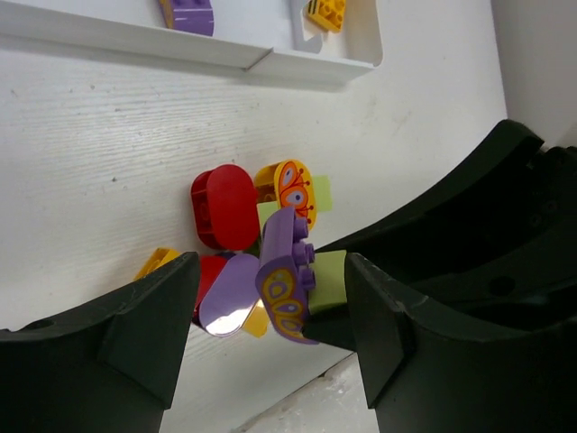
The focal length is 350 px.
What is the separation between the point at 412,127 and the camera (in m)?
0.440

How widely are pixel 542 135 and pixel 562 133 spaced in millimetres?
28

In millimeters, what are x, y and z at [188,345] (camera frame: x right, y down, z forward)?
(-76, 94, 264)

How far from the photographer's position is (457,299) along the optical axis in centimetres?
12.8

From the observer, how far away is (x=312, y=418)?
1.082 feet

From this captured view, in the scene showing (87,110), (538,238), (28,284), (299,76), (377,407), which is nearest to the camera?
(377,407)

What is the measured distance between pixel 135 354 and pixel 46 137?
193mm

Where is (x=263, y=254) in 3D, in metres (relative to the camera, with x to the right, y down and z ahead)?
(-0.011, 0.014, 0.149)

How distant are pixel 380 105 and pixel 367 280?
1.112 ft

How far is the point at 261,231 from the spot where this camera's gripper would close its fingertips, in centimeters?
11.9

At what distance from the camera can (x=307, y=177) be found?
0.297 metres

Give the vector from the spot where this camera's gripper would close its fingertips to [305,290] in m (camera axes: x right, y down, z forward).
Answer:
(0.012, 0.014, 0.003)

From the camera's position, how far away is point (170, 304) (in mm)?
111

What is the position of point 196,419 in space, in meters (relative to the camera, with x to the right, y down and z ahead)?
(-0.072, 0.151, 0.266)

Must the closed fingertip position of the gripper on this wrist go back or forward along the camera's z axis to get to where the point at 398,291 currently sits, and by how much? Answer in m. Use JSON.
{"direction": "back", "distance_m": 0.051}

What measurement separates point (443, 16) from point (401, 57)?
133mm

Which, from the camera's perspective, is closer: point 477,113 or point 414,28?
point 414,28

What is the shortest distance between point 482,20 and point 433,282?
60.7 cm

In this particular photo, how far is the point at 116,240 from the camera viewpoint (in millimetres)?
238

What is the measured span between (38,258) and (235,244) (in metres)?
0.122

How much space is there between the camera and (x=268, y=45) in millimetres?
311

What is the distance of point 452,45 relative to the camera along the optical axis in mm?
504

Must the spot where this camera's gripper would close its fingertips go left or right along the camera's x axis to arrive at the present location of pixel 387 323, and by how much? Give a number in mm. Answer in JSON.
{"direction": "right", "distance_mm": 31}

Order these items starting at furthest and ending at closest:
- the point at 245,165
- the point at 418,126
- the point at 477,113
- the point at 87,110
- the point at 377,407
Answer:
1. the point at 477,113
2. the point at 418,126
3. the point at 245,165
4. the point at 87,110
5. the point at 377,407

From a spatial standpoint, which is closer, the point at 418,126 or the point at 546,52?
the point at 418,126

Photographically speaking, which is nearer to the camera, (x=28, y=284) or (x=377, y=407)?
(x=377, y=407)

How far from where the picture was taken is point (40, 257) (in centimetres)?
21.3
